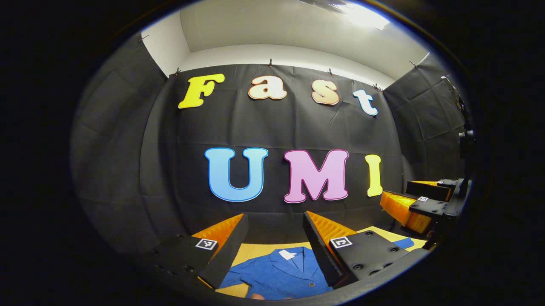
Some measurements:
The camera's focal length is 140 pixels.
Let me know the depth of the yellow wooden table seen at <255, 250>. Give it in metres. Return JSON. Answer: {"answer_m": 0.552}
Let me know the depth of pixel <305, 146>. Give it in metres. Return JSON. Answer: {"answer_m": 0.698}
Let me know the depth of pixel <377, 114>. Give it in metres. Return JSON. Answer: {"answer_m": 0.723}
Let me know the depth of pixel <323, 111>. Give it in metres. Return JSON. Answer: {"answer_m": 0.725}
Let me know the depth of pixel <314, 129>. Give it in metres. Return JSON. Answer: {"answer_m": 0.709}
Let me know the depth of pixel <340, 209>. Give it in metres. Return JSON. Answer: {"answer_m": 0.656}
What's the 3D distance pixel <377, 114> to the yellow wooden table seen at <255, 250>? Give it in metres. Return JSON. Answer: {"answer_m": 1.261}
Depth reading at pixel <248, 185>? Give it in metres. Return JSON. Answer: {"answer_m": 0.663}
